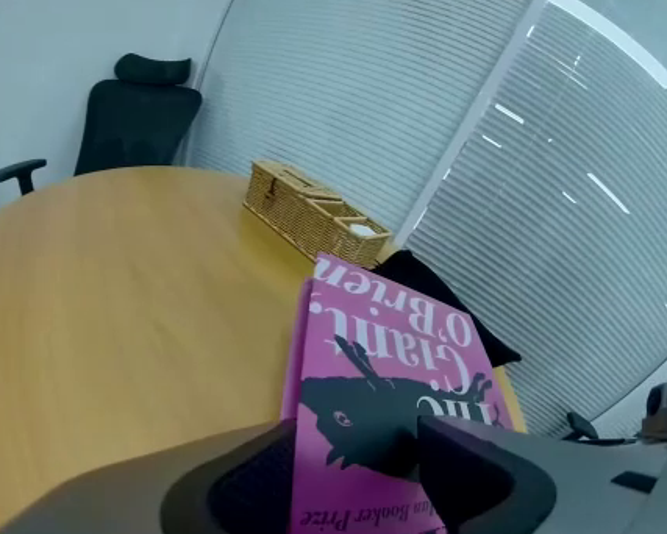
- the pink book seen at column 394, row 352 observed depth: 11.0 cm.
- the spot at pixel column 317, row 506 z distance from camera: 5.9 cm.
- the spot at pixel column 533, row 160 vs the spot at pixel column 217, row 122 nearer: The spot at pixel column 533, row 160.
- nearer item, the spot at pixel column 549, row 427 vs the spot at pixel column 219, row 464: The spot at pixel column 219, row 464.
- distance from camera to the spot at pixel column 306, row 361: 9.4 cm.
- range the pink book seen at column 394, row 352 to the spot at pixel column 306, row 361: 4.5 cm.
